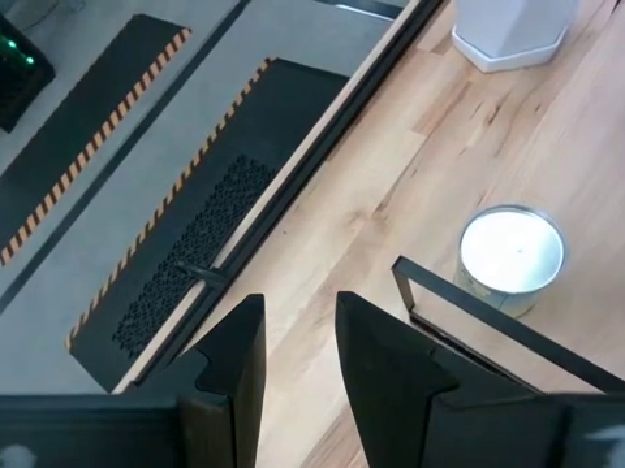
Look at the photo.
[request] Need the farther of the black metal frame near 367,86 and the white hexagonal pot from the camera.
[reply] the black metal frame
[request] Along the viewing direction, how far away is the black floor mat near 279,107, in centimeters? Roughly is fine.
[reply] approximately 176 cm
